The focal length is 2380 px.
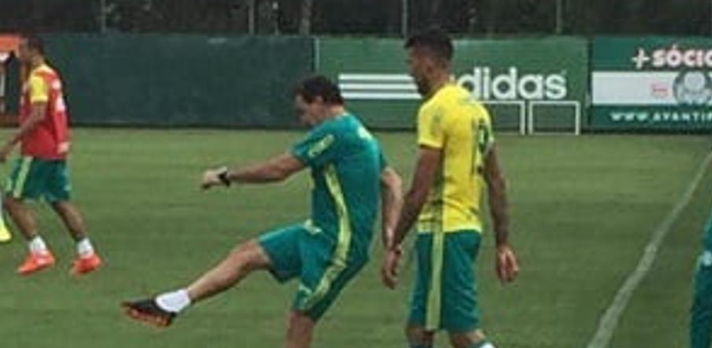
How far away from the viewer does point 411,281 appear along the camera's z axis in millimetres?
18123

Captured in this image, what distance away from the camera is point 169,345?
14.3 meters

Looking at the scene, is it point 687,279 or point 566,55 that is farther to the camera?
point 566,55

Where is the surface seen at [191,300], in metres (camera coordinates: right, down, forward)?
(-0.79, 0.61, 11.43)

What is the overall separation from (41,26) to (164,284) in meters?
48.8

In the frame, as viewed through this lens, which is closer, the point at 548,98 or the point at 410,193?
the point at 410,193

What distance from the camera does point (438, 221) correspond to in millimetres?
10158

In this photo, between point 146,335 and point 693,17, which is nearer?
point 146,335

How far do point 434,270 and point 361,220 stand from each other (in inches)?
40.8

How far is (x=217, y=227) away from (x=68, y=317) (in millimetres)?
8188

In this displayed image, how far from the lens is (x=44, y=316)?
15.7m

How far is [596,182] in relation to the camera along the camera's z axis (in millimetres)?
32791

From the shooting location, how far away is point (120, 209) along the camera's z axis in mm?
26269

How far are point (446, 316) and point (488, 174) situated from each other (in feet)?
2.18

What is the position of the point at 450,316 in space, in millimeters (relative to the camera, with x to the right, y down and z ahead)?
(402, 607, 10157)

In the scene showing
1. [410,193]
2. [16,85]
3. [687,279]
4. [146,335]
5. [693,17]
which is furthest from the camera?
[693,17]

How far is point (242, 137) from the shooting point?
47.6 m

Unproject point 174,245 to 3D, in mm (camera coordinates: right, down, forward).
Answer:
(-1642, 649, 21498)

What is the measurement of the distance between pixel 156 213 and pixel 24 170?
22.3 ft

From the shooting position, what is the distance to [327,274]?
11105 millimetres

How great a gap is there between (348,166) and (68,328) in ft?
14.6

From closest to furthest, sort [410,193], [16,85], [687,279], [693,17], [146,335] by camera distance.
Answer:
1. [410,193]
2. [146,335]
3. [687,279]
4. [16,85]
5. [693,17]

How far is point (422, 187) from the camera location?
10.0 metres
